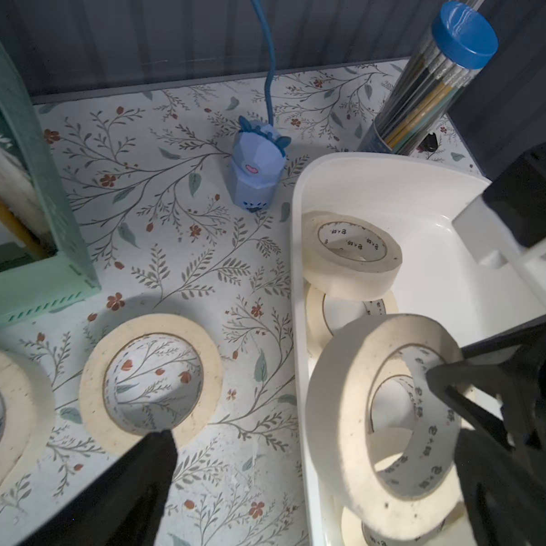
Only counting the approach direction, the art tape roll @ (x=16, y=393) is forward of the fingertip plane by one hundred nine millimetres.
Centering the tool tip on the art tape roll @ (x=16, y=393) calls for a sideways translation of two hundred twenty-eight millimetres to the left.
